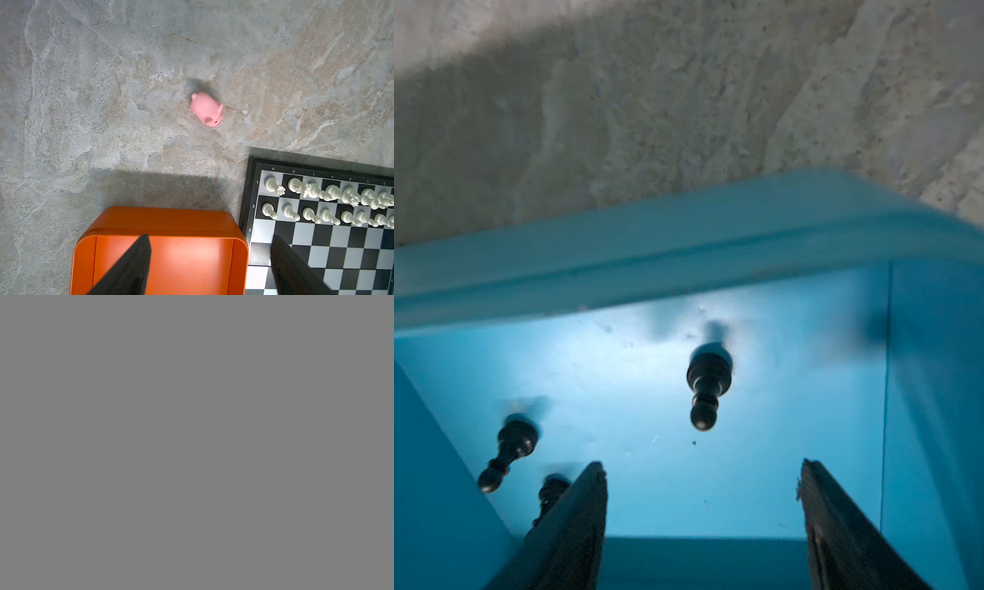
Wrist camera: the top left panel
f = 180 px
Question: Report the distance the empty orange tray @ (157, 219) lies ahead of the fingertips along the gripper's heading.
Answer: Something like 3.6 in.

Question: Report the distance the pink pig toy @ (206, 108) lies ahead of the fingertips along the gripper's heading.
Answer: Something like 6.0 in.

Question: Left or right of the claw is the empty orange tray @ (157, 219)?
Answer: Pretty sure it's left.

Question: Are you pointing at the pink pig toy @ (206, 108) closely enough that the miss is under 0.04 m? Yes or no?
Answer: Yes

